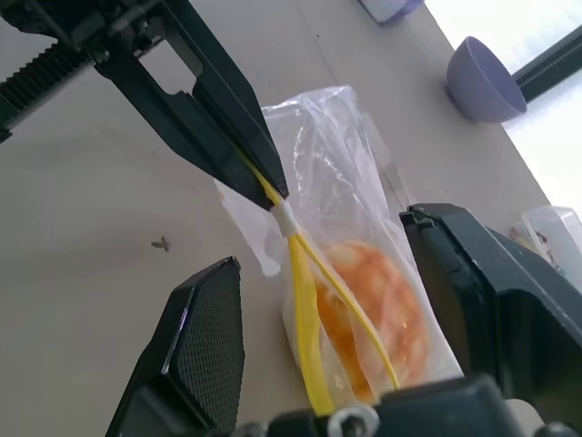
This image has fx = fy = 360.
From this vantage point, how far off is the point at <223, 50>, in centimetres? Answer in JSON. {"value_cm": 12.1}
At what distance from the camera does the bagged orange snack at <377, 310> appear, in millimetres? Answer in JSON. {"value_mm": 157}
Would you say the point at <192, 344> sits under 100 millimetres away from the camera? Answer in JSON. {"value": true}
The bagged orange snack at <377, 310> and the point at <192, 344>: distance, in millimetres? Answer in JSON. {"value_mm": 106}
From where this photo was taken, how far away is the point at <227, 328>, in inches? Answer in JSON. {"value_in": 3.5}
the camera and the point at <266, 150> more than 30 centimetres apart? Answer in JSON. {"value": false}
